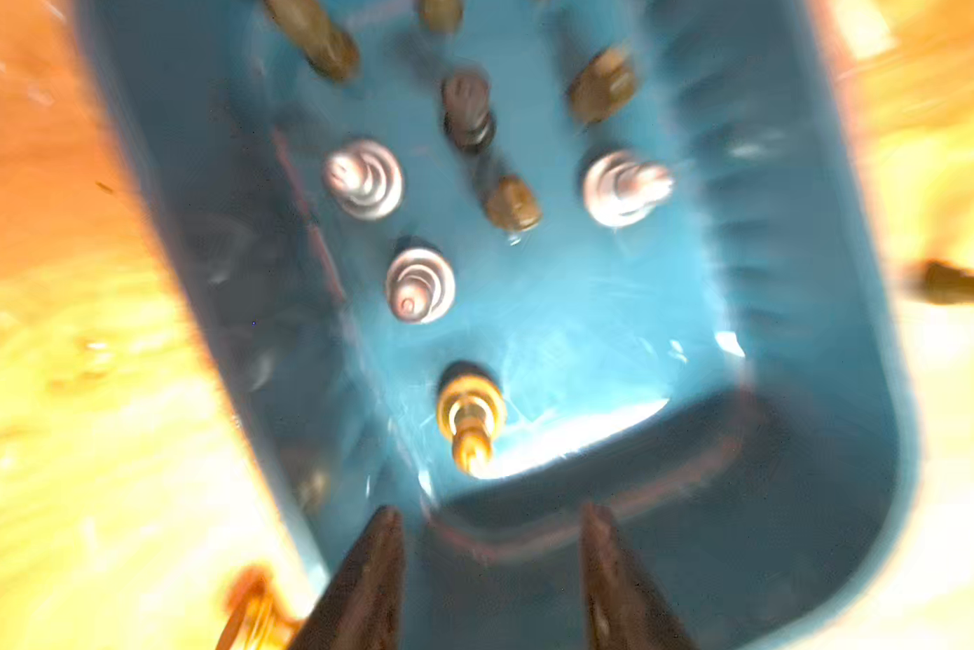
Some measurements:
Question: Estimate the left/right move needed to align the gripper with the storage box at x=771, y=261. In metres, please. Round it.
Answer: Approximately 0.10 metres to the right.

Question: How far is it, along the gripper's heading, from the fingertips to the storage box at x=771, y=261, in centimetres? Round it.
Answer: Around 8 centimetres forward.

